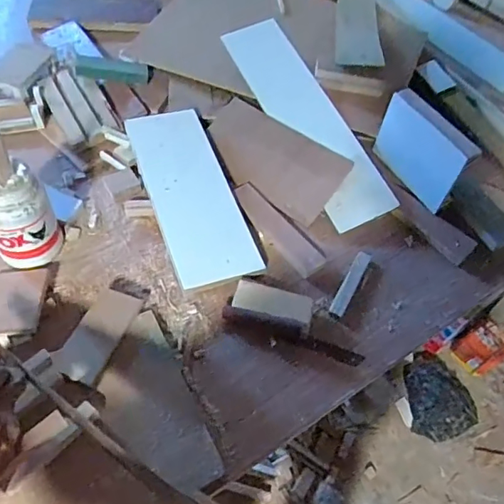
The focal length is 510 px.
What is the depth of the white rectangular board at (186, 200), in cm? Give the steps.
Edges: (165, 113), (226, 281)
Real span ~ 25.2 cm
Span in the image = sqrt((226 - 165)**2 + (281 - 113)**2) = 179 px
Depth = focal length * real span / span in the image = 510 * 25.2 / 179 = 71.8 cm
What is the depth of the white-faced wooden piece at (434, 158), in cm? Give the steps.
Edges: (383, 119), (456, 182)
Real span ~ 13.8 cm
Span in the image = sqrt((456 - 383)**2 + (182 - 119)**2) = 96 px
Depth = focal length * real span / span in the image = 510 * 13.8 / 96 = 73.3 cm
